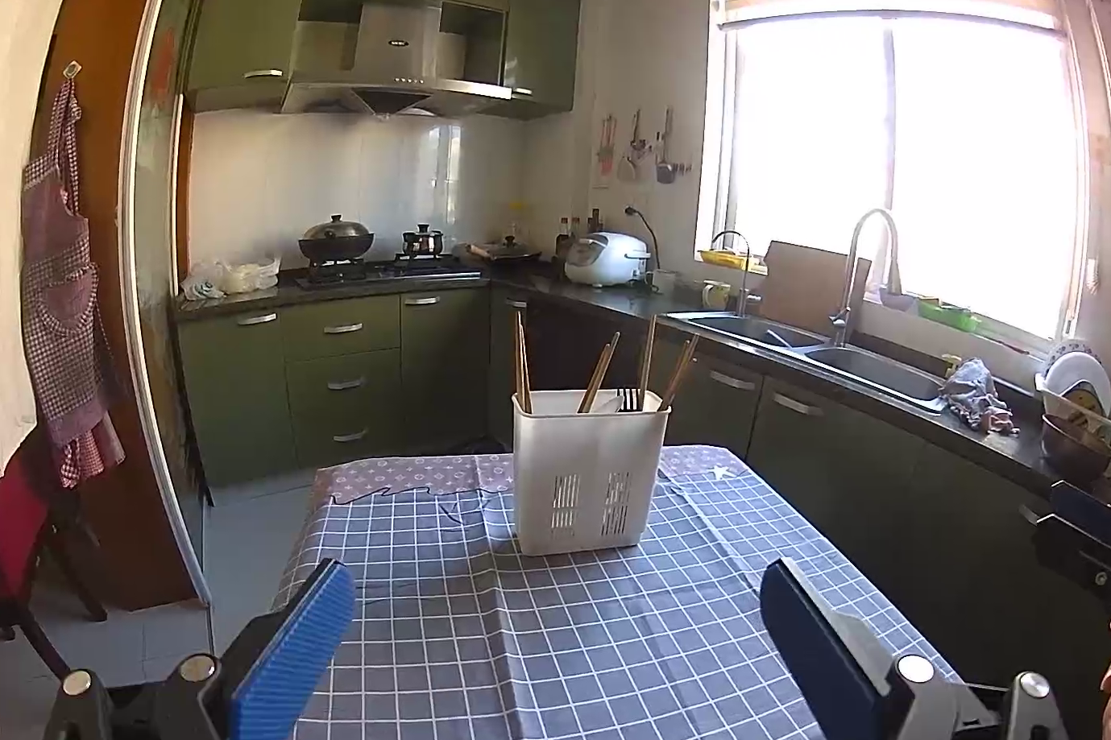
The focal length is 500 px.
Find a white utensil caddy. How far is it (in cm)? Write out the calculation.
Location: (589, 477)
Opposite edges: (514, 472), (655, 471)
Size in pixels = √((655 - 514)² + (472 - 471)²) = 141 px
True size ≈ 13.9 cm
Depth = focal length · true size / size in pixels = 500 · 13.9 / 141 = 49.3 cm
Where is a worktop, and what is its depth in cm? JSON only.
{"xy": [561, 706], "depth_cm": 32.7}
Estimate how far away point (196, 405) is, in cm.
146.6
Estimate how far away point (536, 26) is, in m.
1.74
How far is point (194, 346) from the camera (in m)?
1.39
